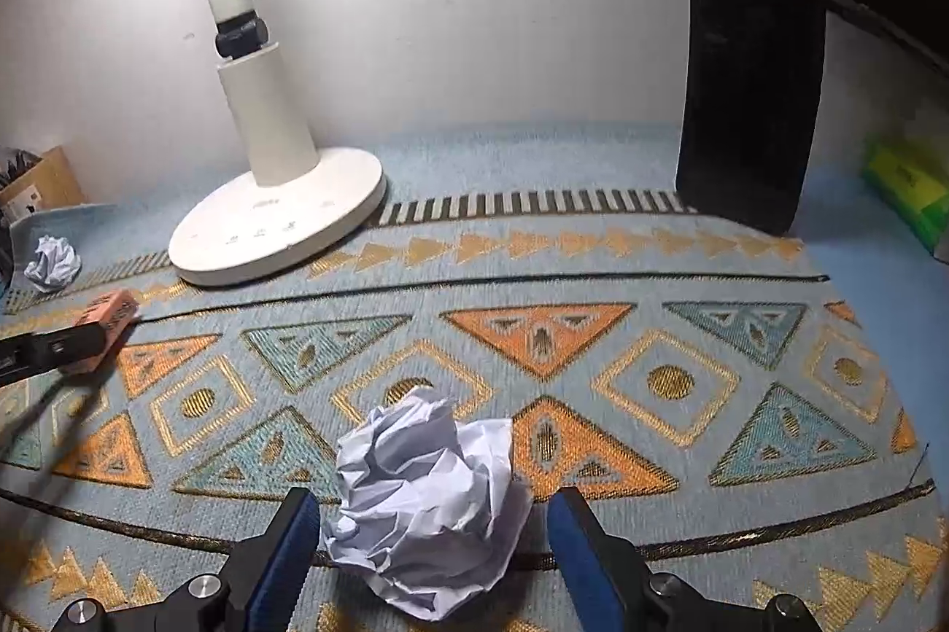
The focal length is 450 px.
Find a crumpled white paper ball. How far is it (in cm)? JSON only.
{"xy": [433, 506], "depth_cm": 9.6}
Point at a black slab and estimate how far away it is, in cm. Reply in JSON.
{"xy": [750, 90], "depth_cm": 15.2}
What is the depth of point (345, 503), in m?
0.11
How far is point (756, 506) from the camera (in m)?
0.11
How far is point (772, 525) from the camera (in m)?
0.11
